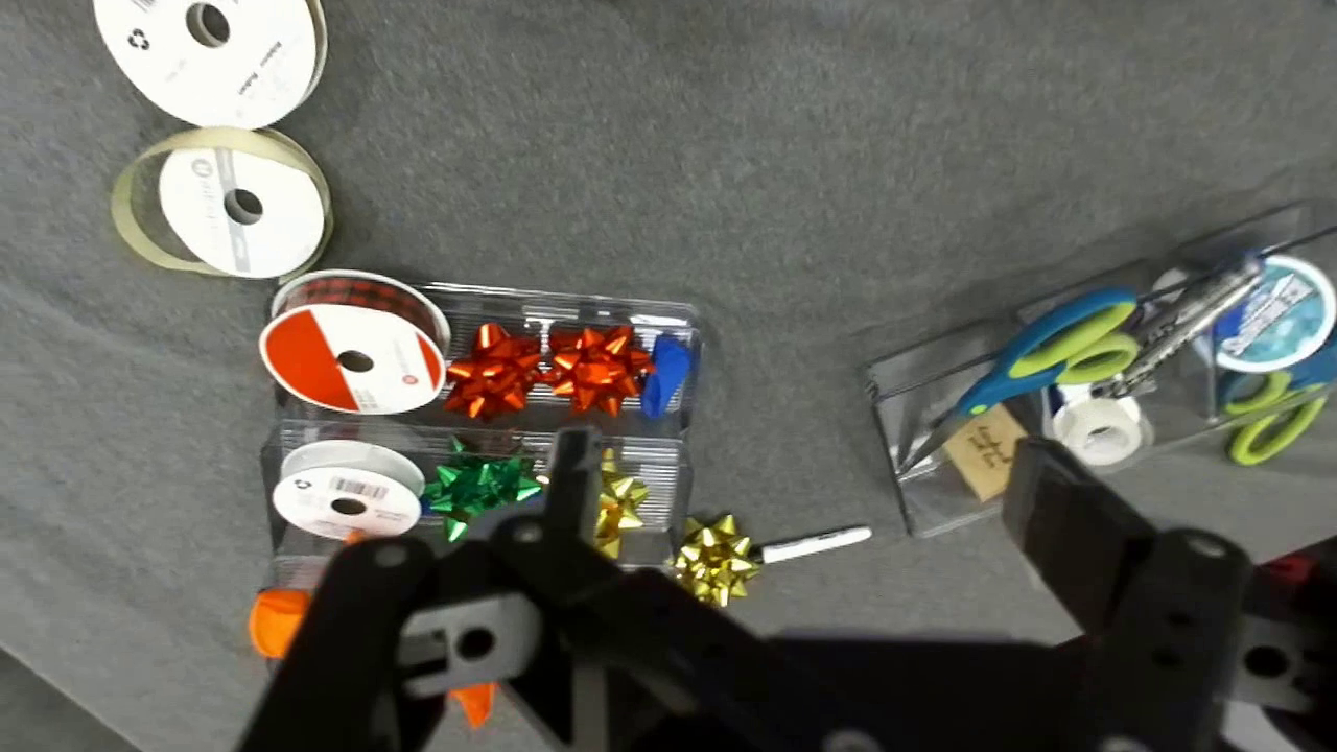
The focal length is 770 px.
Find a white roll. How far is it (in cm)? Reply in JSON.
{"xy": [220, 59], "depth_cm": 37.8}
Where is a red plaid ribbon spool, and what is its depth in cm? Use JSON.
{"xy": [355, 337], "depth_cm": 41.8}
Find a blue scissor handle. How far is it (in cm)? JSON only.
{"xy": [1000, 384], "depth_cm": 47.7}
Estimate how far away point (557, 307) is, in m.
0.480
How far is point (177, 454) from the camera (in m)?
0.507
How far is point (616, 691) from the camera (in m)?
0.097
